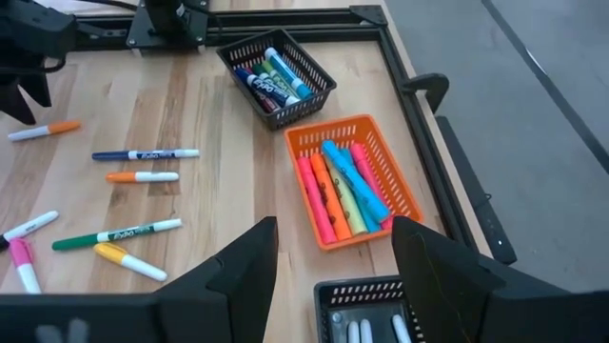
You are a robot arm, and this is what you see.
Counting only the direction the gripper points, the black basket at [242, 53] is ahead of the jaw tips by 16.2 in.
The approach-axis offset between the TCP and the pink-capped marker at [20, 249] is 7.2 in.
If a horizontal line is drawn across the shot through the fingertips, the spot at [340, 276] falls below it.
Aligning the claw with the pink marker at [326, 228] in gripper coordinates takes 0.5 in to the right and 4.8 in down.
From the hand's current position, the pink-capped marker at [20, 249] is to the left.
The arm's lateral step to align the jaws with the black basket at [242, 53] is 4.3 in to the left.
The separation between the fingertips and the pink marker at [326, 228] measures 9.4 in.
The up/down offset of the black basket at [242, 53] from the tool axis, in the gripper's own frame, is 2.4 in up.
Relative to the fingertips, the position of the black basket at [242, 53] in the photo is higher.
